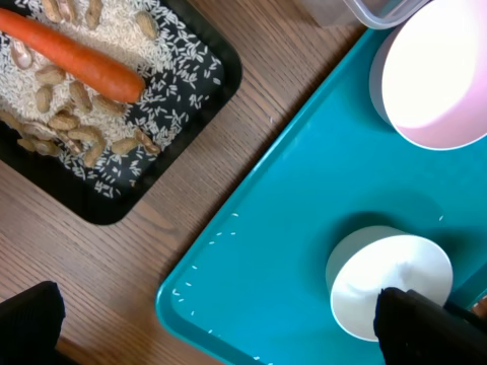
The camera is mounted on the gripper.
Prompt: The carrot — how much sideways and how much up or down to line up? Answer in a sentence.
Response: Slide 3.2 in to the left and 1.2 in up.

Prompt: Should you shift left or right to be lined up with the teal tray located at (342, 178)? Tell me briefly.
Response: Right.

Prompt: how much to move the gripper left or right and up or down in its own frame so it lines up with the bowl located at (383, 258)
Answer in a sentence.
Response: The in-plane displacement from the gripper axis to the bowl located at (383, 258) amounts to 6.7 in to the right and 5.8 in down.

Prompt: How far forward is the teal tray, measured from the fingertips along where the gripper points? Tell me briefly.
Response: The teal tray: 8.8 in.

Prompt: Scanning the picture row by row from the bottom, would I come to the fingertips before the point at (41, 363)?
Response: No.

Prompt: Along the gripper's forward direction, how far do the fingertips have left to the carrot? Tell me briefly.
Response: About 7.7 in.

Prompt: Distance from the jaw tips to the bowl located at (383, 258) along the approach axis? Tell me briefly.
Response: About 8.0 in along the axis.

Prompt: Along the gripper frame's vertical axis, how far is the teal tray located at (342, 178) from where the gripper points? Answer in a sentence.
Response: In the tool frame, the vertical correction needed to align with the teal tray located at (342, 178) is 2.6 in down.

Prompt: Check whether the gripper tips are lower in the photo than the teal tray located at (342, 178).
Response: Yes.

